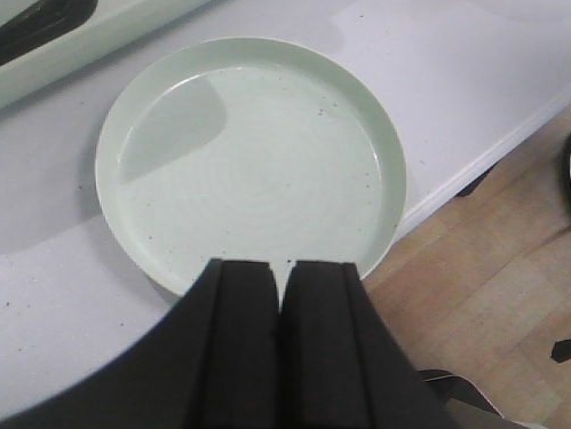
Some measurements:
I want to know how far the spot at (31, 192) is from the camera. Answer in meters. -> 0.328
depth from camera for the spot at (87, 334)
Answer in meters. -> 0.302
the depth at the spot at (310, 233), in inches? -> 13.2
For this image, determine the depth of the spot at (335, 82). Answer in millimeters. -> 373
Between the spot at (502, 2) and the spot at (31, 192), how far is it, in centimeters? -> 37.7
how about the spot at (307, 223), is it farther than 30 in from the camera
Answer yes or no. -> no
